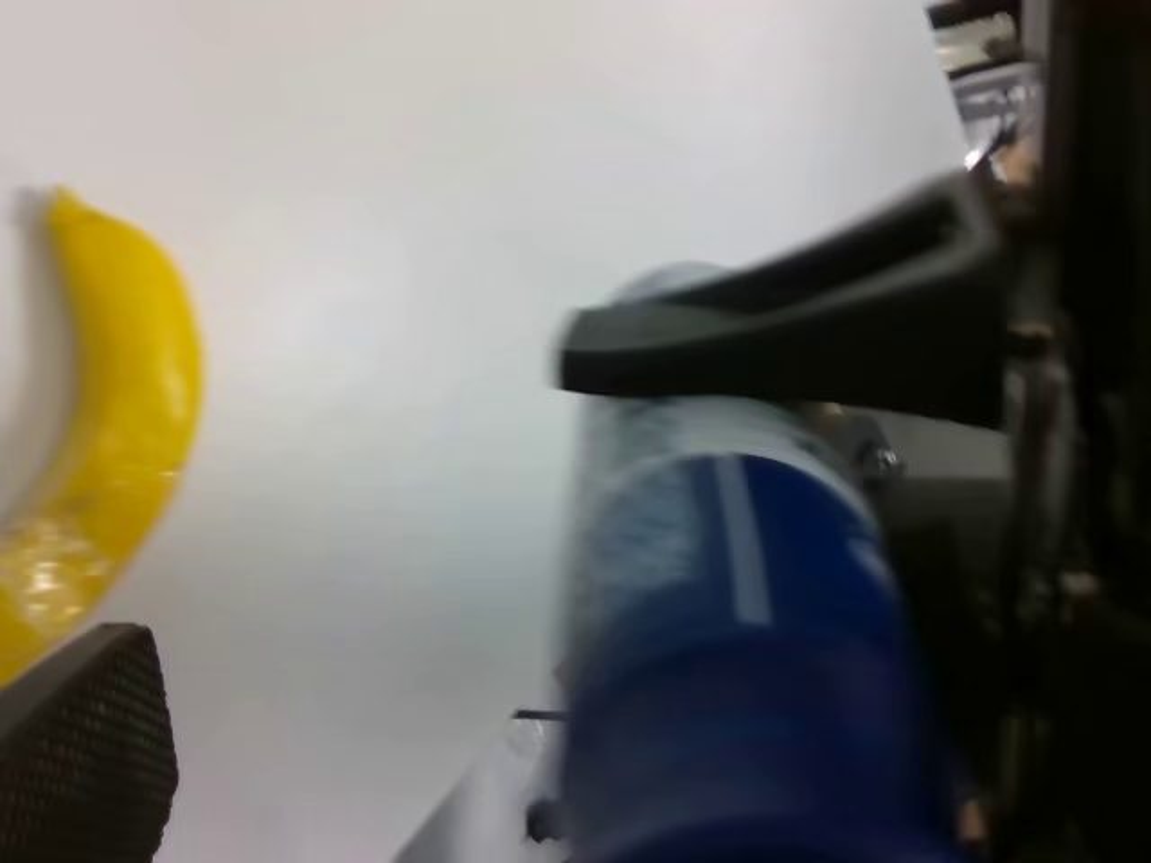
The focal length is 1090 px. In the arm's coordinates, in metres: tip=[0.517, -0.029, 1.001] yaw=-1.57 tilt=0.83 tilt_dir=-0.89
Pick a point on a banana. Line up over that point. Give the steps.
Banana: at (105, 486)
Going straight down, the gripper lands at: (24, 596)
Offset right in the picture ≈ 0.022 m
Offset up in the picture ≈ 0.029 m
Picture right, in the arm's axes = (cos(yaw), sin(yaw)) = (cos(-1.57), sin(-1.57)) = (0.001, -1.000)
Picture up, in the arm's axes = (-sin(yaw), cos(yaw)) = (1.000, 0.001)
Move = offset right × picture right + offset up × picture up = 0.022 × (0.001, -1.000) + 0.029 × (1.000, 0.001) = (0.029, -0.022) m
New position = tip + move = (0.517, -0.029) + (0.029, -0.022) = (0.546, -0.051) m
Distance to move = √(0.029² + (-0.022)²) = 0.036 m
Already lined up (within 0.02 m)? 0.036 ≥ 0.02, so no
